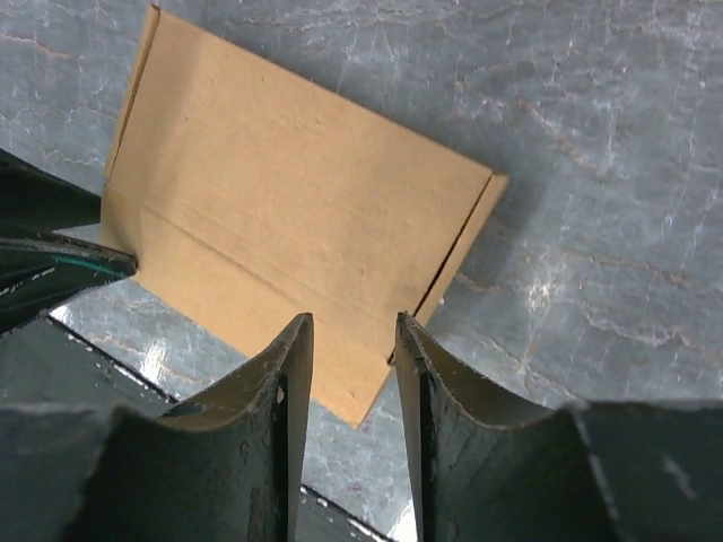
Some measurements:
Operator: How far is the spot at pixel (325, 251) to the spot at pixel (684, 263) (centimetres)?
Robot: ~16.3 centimetres.
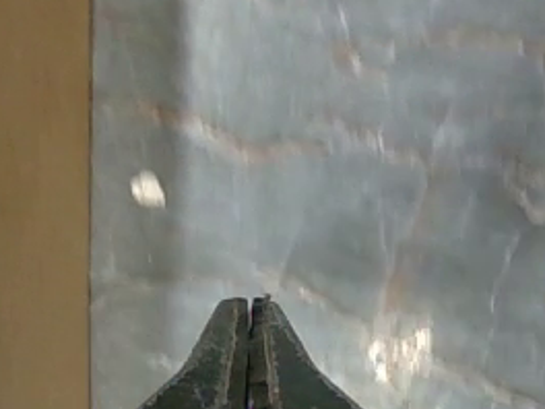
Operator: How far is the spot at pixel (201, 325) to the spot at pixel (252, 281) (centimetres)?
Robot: ~1.6 centimetres.
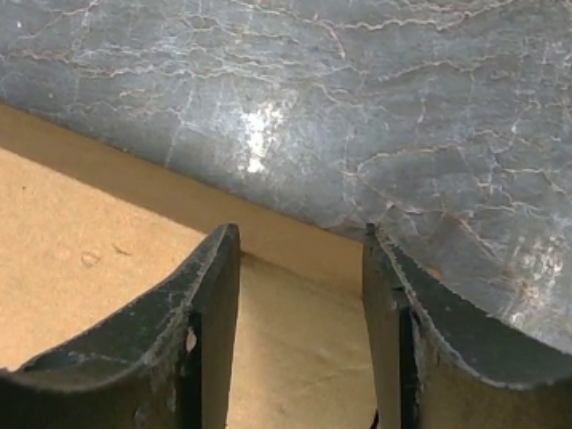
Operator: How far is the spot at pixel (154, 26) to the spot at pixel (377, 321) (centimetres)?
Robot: ~13.8 centimetres.
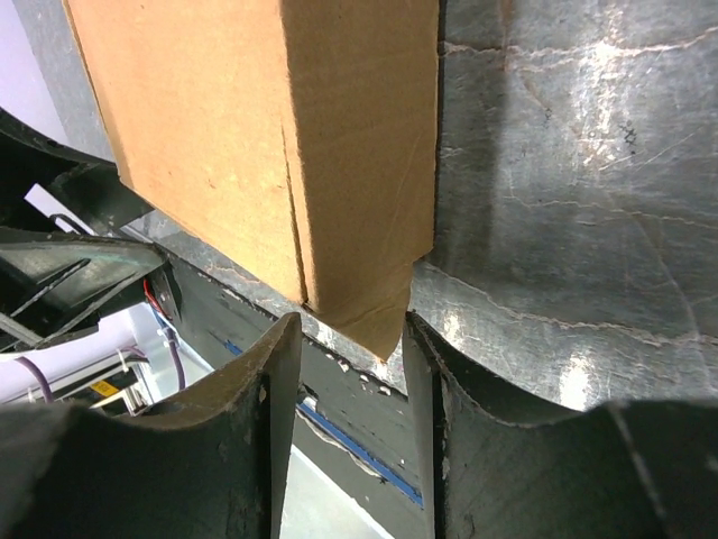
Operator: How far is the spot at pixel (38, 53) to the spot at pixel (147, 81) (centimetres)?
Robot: ~54.6 centimetres.
